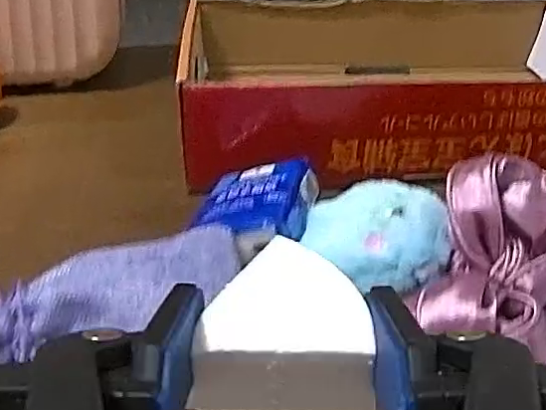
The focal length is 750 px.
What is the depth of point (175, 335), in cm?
11.3
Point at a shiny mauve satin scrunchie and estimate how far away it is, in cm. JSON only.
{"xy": [500, 250], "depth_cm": 31.5}
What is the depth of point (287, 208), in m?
0.362
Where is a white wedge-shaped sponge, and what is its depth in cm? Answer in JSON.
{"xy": [284, 327], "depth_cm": 13.3}
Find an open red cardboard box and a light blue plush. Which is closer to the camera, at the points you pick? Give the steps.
Open red cardboard box: at (419, 125), depth ~ 44.0 cm
Light blue plush: at (376, 239), depth ~ 33.2 cm
Comparison: 33.2 < 44.0
Closer: light blue plush
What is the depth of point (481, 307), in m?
0.270
